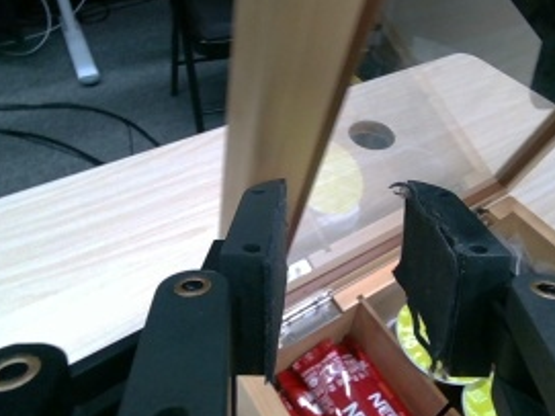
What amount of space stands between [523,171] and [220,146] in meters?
0.276

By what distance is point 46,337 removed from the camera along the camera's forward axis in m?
0.308

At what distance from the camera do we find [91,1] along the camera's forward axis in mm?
2036

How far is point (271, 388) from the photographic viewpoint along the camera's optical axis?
21.5cm

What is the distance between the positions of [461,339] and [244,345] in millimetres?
38

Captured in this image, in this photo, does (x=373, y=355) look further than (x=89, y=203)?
No

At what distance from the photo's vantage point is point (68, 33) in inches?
68.46

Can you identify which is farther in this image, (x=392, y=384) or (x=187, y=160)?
(x=187, y=160)

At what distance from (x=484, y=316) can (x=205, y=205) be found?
13.18 inches

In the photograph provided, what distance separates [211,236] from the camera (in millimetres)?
371

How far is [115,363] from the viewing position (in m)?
0.068

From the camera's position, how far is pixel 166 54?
1762mm

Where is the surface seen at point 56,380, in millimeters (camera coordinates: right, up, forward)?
(-27, -21, 57)

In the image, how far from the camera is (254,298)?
0.077 m

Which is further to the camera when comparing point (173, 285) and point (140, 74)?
point (140, 74)

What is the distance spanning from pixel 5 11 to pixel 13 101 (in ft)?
0.929

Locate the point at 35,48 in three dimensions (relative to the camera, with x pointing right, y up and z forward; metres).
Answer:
(-0.908, 0.604, 1.722)

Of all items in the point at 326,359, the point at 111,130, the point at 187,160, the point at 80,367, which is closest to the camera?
the point at 80,367

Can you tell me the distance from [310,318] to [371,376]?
51 millimetres

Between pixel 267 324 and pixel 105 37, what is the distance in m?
2.008

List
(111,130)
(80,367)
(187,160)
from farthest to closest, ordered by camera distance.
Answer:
1. (111,130)
2. (187,160)
3. (80,367)

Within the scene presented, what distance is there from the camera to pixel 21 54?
1708mm

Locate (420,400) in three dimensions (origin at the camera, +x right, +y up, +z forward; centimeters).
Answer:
(7.5, -10.1, 22.9)
